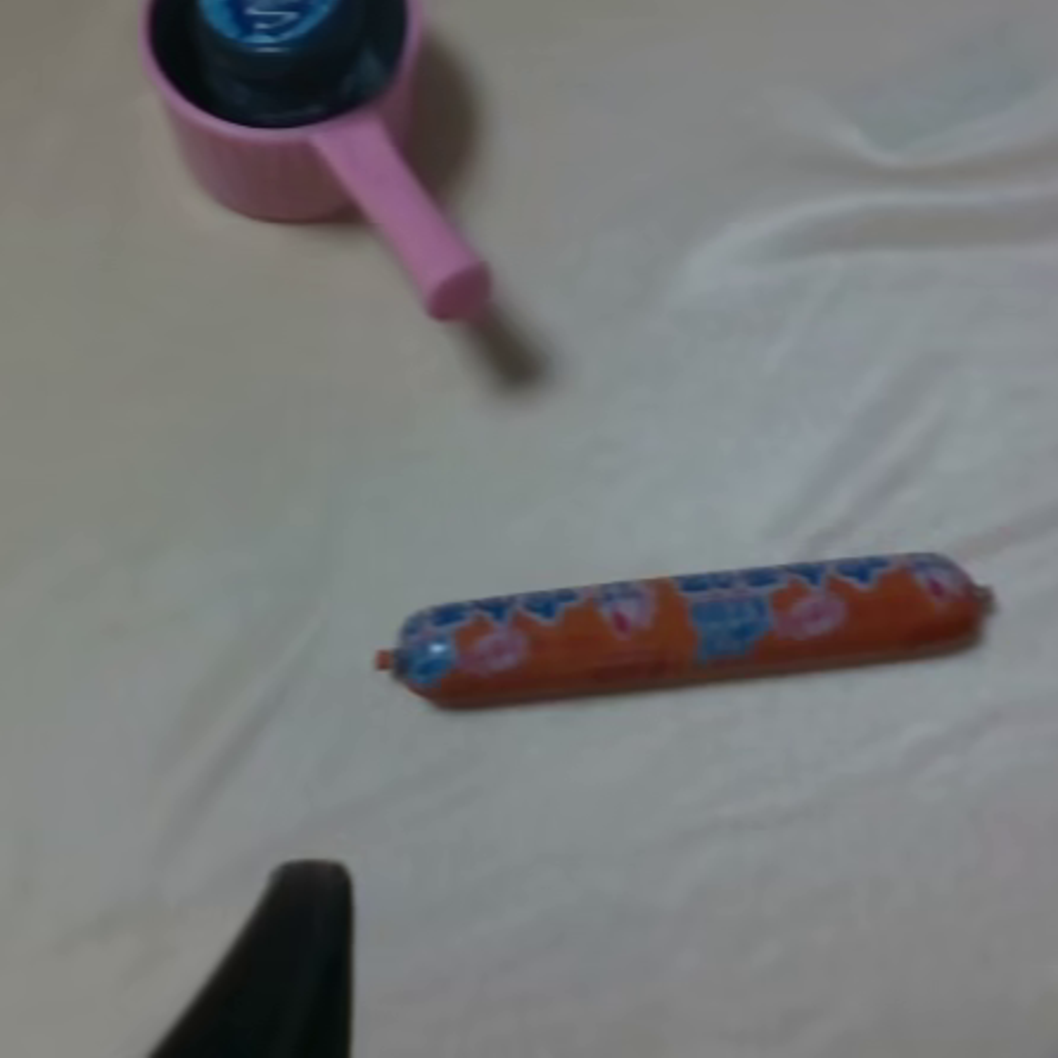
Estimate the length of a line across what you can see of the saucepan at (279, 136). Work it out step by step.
Real size: about 7.5 cm
Edges: (187, 162), (411, 101)
Apparent size = sqrt((411 - 187)^2 + (162 - 101)^2) = 232 px
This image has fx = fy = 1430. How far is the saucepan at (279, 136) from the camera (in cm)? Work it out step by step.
Distance = focal length * real size / apparent size = 1430 * 7.5 / 232 = 46.2 cm
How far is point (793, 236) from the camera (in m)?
0.474
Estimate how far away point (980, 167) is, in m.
0.481
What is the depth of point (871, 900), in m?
0.402
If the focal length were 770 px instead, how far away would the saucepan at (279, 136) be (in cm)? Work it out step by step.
Distance = focal length * real size / apparent size = 770 * 7.5 / 232 = 24.9 cm
